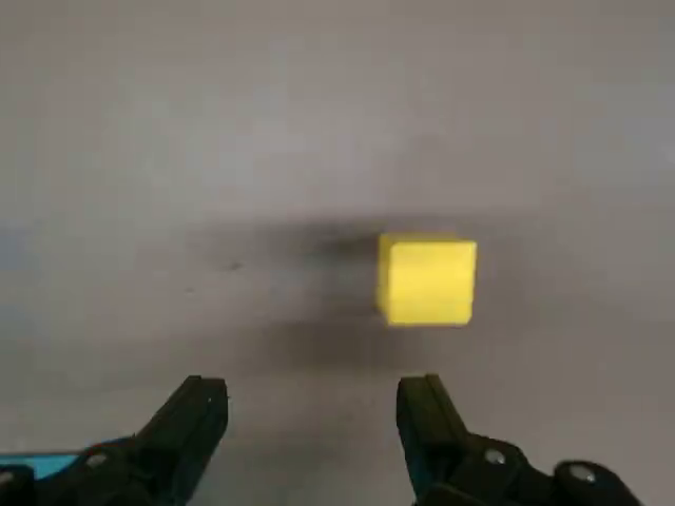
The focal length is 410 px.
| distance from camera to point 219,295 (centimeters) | 28 |
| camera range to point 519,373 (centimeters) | 30 |
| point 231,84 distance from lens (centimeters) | 26 |
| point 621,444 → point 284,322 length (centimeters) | 28 |
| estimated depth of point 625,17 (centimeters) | 26 |
